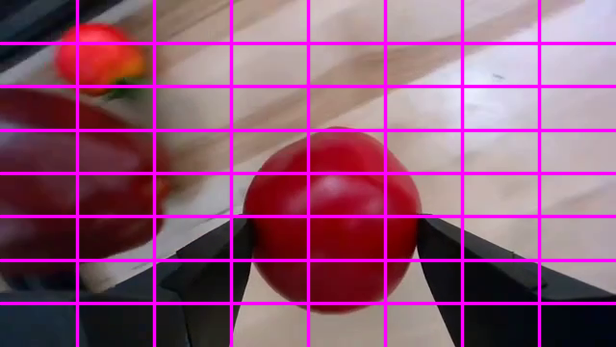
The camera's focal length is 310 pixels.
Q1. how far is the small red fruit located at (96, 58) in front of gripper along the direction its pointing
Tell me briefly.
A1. About 43 millimetres.

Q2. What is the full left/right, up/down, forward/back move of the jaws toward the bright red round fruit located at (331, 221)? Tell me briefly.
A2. 4 millimetres left, 10 millimetres up and 13 millimetres back to get there.

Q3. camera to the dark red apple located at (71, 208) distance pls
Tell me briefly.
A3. Somewhere near 111 millimetres.

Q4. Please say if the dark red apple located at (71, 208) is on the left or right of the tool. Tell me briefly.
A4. From what I can see, left.

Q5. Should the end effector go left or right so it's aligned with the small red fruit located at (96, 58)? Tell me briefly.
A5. Hmm, left.

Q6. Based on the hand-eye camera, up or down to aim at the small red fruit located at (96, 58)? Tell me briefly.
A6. Needs to go up.

